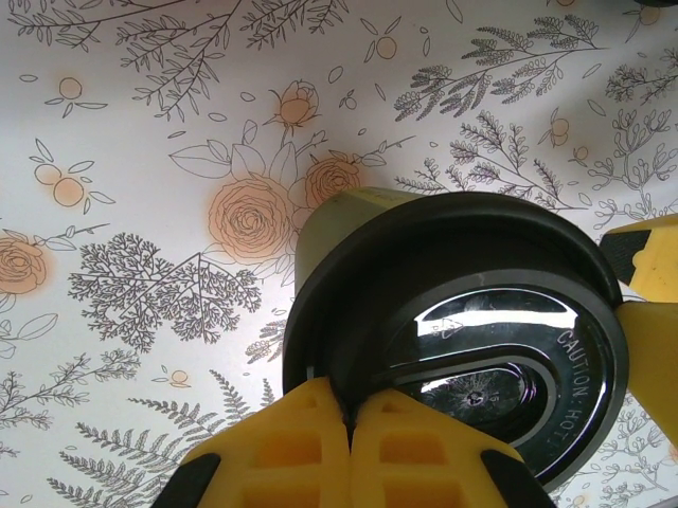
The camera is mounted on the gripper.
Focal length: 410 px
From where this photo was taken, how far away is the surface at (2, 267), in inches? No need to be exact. Close to 7 in.
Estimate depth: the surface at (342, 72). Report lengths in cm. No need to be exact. 18 cm or so.
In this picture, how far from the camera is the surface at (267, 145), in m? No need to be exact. 0.19 m.
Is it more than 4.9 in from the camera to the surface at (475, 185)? yes
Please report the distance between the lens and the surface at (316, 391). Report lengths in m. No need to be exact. I'd say 0.09 m.
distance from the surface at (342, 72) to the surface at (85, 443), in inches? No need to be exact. Best guess: 9 in.
